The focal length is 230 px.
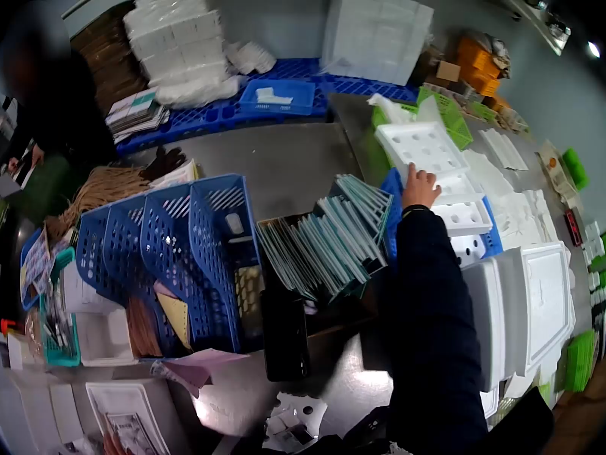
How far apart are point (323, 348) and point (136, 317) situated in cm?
42.8

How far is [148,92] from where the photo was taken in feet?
5.11

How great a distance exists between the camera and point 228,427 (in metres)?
0.39

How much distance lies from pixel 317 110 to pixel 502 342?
194.5cm

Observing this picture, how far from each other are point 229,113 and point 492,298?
2.04m

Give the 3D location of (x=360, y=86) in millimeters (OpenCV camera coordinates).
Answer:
(565, -1375, 1913)

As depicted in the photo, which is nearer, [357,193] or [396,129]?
[357,193]

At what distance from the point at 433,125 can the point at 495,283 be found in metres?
0.55

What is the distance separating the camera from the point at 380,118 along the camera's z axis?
2.543ft

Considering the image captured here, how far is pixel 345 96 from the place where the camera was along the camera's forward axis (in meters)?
0.94

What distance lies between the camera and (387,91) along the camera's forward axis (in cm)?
192.2

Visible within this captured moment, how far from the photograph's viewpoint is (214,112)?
1.72 m

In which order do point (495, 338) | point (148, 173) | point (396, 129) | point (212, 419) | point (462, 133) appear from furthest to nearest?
point (462, 133) > point (148, 173) > point (396, 129) > point (212, 419) > point (495, 338)

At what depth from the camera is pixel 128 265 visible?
32.4 cm

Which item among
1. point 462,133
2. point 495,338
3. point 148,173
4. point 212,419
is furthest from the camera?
point 462,133

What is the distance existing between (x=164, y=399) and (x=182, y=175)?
655mm

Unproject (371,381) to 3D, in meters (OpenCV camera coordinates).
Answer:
(0.175, 0.380, 0.468)

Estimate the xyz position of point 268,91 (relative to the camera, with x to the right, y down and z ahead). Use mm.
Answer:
(-283, -1168, 1728)

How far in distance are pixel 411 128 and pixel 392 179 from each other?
18.6 centimetres

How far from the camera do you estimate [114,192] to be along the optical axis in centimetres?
58.2

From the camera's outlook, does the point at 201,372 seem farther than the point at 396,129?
No

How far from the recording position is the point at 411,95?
6.442 feet

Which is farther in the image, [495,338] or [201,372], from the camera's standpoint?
[201,372]
